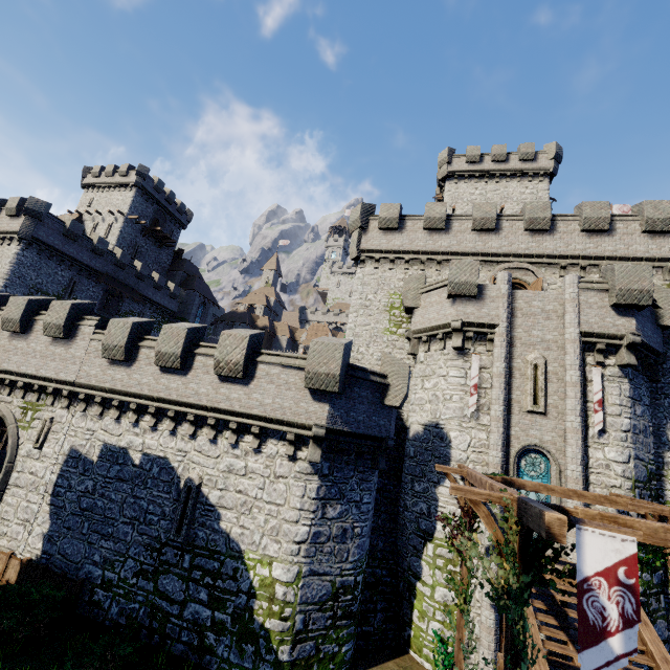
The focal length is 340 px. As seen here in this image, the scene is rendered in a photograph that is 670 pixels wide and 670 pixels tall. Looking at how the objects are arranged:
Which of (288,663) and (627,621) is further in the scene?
(288,663)

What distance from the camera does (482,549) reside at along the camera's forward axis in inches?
547

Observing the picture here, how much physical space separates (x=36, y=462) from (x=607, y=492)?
24815 millimetres

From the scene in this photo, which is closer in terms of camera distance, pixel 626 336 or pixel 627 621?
pixel 627 621

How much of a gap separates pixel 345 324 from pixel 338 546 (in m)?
68.0

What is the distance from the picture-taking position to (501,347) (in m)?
15.5

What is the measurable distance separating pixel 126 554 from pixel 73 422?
6.51m

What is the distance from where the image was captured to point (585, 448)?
46.3ft

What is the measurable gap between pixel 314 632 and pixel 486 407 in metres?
11.1

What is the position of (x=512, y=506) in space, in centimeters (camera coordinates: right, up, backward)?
(319, -308, -603)

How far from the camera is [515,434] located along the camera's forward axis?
14805 millimetres

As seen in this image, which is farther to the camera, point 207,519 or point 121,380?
point 121,380

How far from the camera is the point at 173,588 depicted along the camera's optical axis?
12.4m

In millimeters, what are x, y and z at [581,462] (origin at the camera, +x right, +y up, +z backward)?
(9947, -5132, -13516)

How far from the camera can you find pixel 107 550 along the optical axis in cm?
1341

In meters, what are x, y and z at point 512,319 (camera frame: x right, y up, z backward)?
(8.62, 0.74, -16.28)

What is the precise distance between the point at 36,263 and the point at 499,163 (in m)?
46.2

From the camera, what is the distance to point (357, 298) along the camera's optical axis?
73.3 ft

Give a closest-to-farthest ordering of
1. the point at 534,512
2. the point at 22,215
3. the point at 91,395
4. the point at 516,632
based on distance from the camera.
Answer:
1. the point at 534,512
2. the point at 516,632
3. the point at 91,395
4. the point at 22,215

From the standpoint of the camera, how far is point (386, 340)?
2098 cm

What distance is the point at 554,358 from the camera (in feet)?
50.4

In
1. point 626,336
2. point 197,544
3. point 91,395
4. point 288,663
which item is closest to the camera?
point 288,663

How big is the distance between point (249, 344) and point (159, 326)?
127ft
